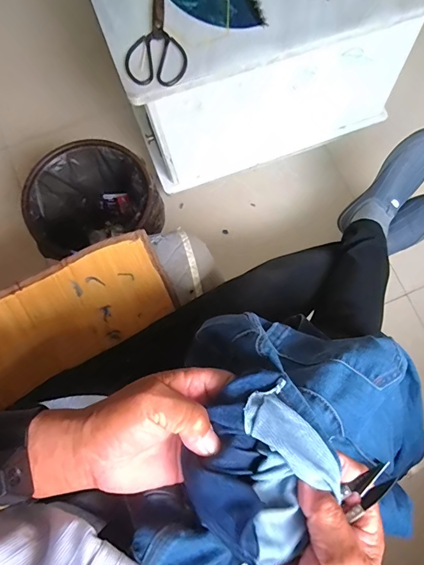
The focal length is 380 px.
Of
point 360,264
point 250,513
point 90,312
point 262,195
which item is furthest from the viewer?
point 262,195

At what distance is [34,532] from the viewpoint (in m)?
0.28

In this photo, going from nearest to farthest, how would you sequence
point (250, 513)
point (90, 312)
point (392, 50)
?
point (250, 513)
point (90, 312)
point (392, 50)

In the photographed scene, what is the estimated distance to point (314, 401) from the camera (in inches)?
11.89

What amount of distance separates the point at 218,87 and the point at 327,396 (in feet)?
1.99

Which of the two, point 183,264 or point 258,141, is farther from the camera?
point 258,141

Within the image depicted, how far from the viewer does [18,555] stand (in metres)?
0.26

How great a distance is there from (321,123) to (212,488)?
2.877 feet

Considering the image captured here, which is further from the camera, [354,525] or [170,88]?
[170,88]

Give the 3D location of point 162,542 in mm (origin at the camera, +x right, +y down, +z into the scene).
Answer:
(-36, 195, 273)

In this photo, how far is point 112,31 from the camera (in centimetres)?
68.8

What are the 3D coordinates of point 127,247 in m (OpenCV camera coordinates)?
(-0.117, -0.047, 0.558)

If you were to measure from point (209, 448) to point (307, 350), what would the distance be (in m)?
0.17

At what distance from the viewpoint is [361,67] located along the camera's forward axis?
784 millimetres

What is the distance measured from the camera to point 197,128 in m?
0.81

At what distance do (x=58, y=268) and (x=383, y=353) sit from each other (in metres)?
0.43

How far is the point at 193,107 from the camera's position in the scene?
2.444 ft

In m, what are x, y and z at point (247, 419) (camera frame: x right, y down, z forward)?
(0.027, 0.103, 0.273)

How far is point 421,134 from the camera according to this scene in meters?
0.71

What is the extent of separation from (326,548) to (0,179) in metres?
1.22

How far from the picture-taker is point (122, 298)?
0.56 m

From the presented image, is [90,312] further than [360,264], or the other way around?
[360,264]

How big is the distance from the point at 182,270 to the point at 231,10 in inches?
18.86
